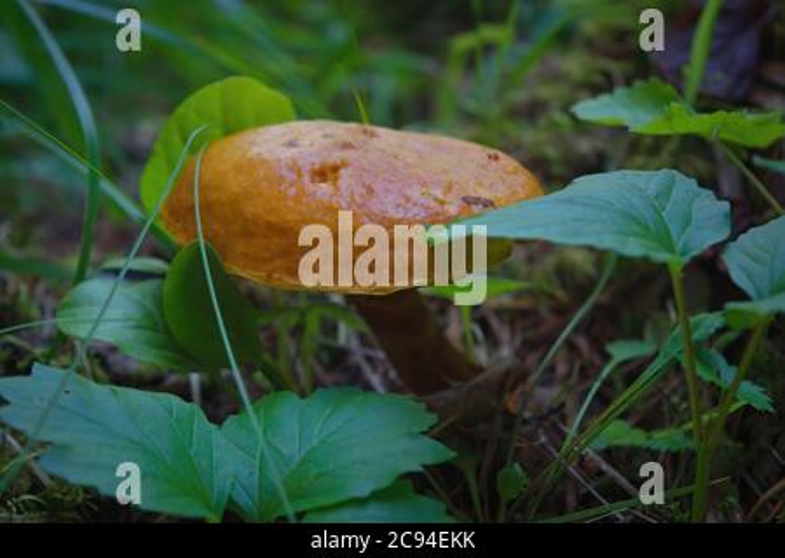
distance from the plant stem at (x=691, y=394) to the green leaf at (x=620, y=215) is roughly 0.039 m
